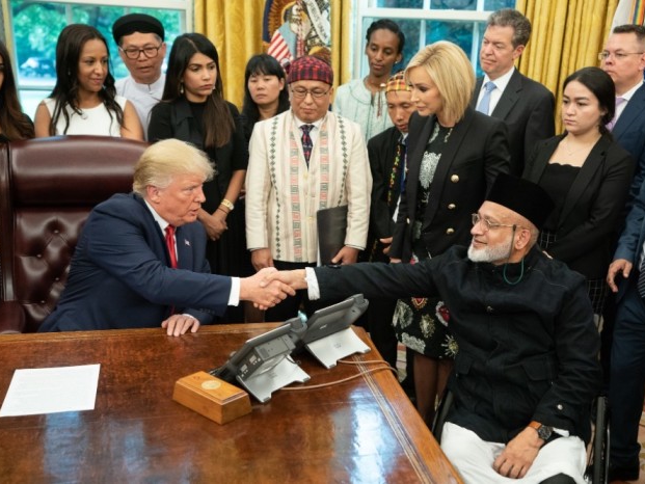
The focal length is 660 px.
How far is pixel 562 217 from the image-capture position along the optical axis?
8.81ft

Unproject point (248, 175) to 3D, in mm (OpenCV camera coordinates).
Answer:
(-338, -307, 3011)

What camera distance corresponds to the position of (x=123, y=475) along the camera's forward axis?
52.4 inches

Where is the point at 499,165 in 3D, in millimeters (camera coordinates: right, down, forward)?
(691, -299, 2599)

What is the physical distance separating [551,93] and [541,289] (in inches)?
64.3

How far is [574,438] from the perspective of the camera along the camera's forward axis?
6.32 ft

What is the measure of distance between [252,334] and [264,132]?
47.6 inches

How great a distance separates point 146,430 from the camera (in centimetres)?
150

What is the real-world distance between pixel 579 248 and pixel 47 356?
78.5 inches

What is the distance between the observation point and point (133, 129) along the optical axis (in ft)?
10.2

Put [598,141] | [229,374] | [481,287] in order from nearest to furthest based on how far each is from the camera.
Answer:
1. [229,374]
2. [481,287]
3. [598,141]

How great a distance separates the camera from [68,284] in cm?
229

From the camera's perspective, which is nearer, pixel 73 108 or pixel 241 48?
pixel 73 108

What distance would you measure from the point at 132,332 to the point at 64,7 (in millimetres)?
3176

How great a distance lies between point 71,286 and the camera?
2.28m

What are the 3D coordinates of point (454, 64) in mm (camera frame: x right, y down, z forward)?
(504, -677, 2530)

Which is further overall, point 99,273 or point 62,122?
point 62,122

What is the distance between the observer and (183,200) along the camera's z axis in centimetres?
223

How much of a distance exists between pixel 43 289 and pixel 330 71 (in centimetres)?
151

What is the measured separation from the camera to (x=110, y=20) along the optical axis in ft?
14.7

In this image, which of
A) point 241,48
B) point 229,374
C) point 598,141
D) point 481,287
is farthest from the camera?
point 241,48

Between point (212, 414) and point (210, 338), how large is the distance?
51 centimetres

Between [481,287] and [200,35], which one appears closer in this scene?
[481,287]
